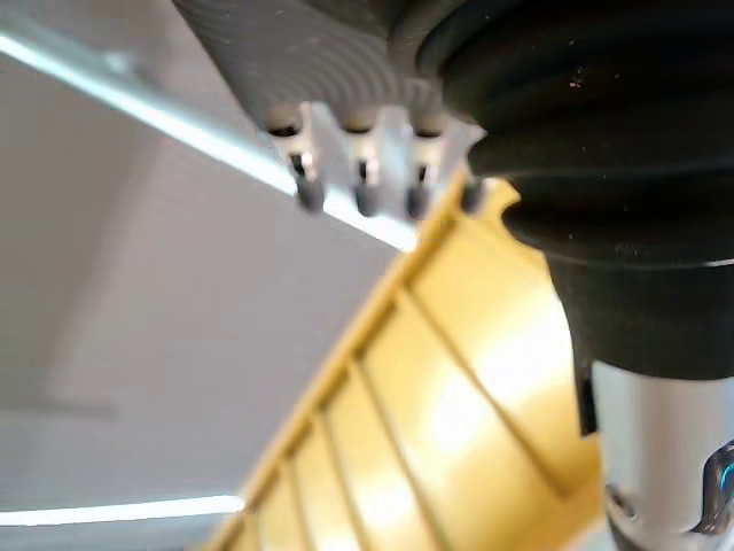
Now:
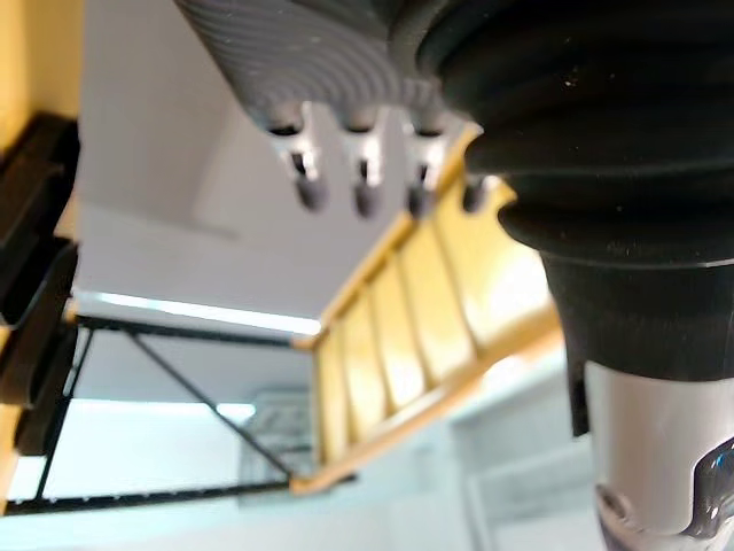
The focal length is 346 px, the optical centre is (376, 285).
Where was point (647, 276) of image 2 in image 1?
on the gripper
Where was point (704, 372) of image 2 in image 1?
on the gripper
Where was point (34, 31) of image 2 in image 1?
out of view
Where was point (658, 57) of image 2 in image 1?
on the gripper
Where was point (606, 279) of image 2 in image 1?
on the gripper
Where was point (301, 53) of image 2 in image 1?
on the gripper
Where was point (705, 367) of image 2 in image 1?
on the gripper
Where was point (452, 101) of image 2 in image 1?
on the gripper
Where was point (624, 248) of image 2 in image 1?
on the gripper
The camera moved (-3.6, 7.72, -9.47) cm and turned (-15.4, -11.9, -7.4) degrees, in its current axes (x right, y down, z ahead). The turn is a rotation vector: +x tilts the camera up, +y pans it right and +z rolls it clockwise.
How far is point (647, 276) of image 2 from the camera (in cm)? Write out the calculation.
Same point in image 1: it moves with the camera, so can't triangulate
Depth ≈ 6.1 cm
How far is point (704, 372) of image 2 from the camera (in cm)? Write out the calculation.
Same point in image 1: it moves with the camera, so can't triangulate
Depth ≈ 6.2 cm
